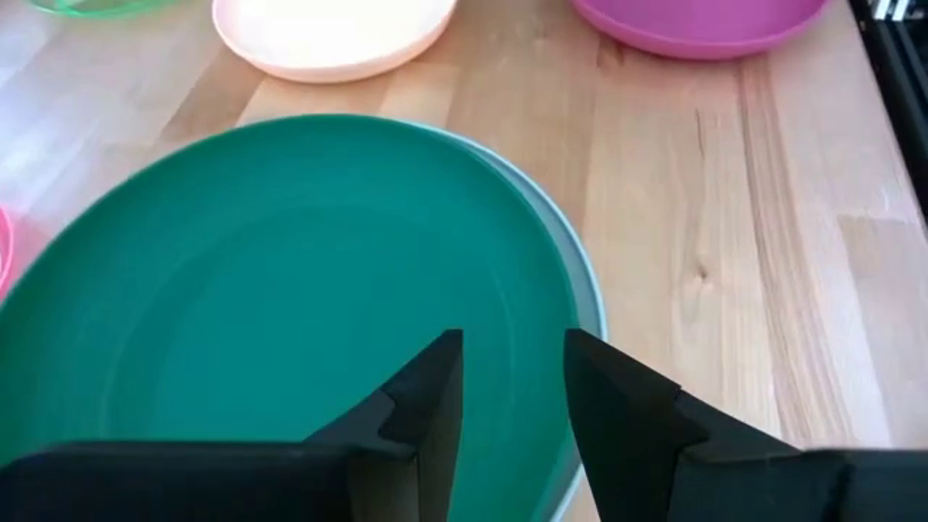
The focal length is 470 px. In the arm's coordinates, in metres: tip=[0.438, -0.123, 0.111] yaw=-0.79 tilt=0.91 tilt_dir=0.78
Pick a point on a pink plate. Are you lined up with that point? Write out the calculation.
Pink plate: pixel (693, 29)
Spot straight below the gripper: (495, 442)
Offset right in the image ≈ 0.157 m
Offset up in the image ≈ 0.291 m
Image right, in the arm's axes = (cos(yaw), sin(yaw)) = (cos(-0.79), sin(-0.79)) = (0.704, -0.710)
Image up, in the arm's axes = (-sin(yaw), cos(yaw)) = (0.710, 0.704)
Move = offset right · image right + offset up · image up = 0.157 · (0.704, -0.710) + 0.291 · (0.710, 0.704) = (0.317, 0.093) m
Goal = tip + move = (0.438, -0.123) + (0.317, 0.093) = (0.755, -0.030) m
Length of the move = √(0.317² + 0.093²) = 0.330 m
Lined up (within 0.02 m)? 0.330 ≥ 0.02, so no
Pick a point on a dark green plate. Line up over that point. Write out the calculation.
Dark green plate: pixel (253, 282)
Spot straight below the gripper: (495, 442)
Offset right in the image ≈ -0.125 m
Offset up in the image ≈ 0.083 m
Image right, in the arm's axes = (cos(yaw), sin(yaw)) = (cos(-0.79), sin(-0.79)) = (0.704, -0.710)
Image up, in the arm's axes = (-sin(yaw), cos(yaw)) = (0.710, 0.704)
Move = offset right · image right + offset up · image up = -0.125 · (0.704, -0.710) + 0.083 · (0.710, 0.704) = (-0.029, 0.147) m
Goal = tip + move = (0.438, -0.123) + (-0.029, 0.147) = (0.409, 0.024) m
Length of the move = √((-0.029)² + 0.147²) = 0.150 m
Lined up to begin with (within 0.02 m)? 0.150 ≥ 0.02, so no
